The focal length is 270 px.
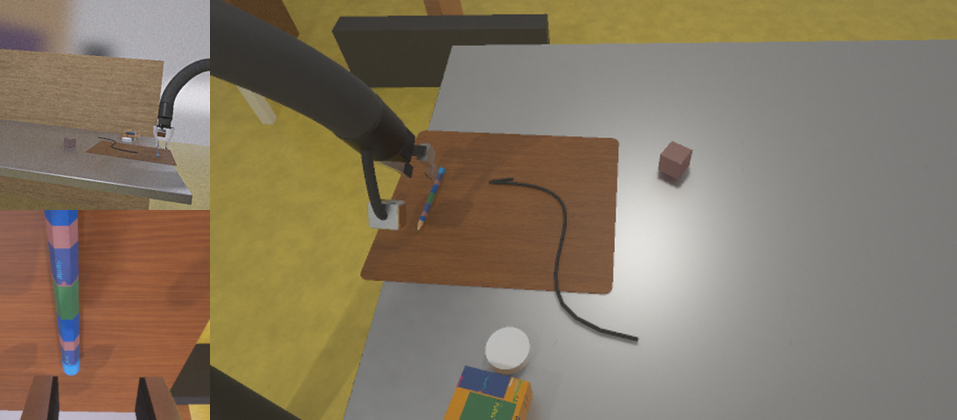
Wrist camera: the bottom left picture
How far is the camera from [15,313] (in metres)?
0.131

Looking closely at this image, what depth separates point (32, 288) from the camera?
0.118 m

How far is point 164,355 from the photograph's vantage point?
6.64 inches

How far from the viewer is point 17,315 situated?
0.133m

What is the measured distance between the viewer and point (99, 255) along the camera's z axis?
10.4 cm

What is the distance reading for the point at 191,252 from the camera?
0.342ft

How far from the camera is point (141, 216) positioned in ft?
0.298

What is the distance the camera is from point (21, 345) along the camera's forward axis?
157mm
